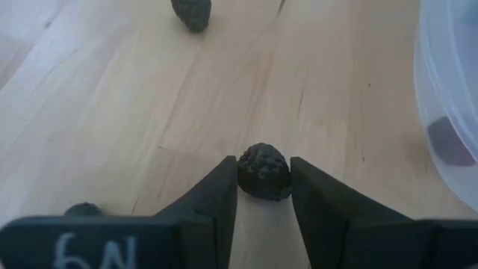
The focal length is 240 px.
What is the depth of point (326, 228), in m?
0.072
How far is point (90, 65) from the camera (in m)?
0.125
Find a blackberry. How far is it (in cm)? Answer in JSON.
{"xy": [264, 171], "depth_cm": 9.2}
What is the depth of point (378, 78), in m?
0.129
